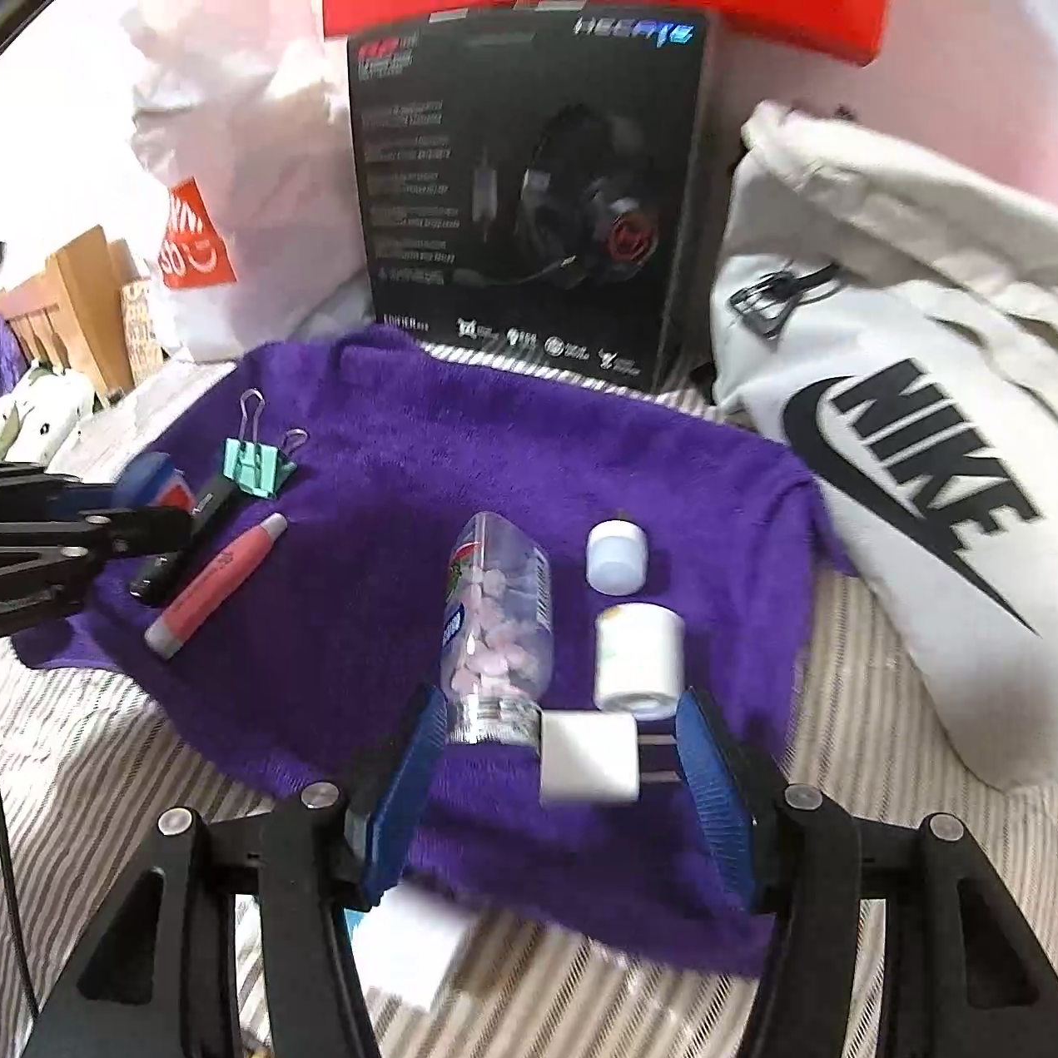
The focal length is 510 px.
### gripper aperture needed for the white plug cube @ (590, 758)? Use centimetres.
2.9

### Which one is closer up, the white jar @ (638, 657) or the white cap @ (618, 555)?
white jar

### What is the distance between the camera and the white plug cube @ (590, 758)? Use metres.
0.142

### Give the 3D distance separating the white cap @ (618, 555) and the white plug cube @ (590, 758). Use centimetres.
8.0

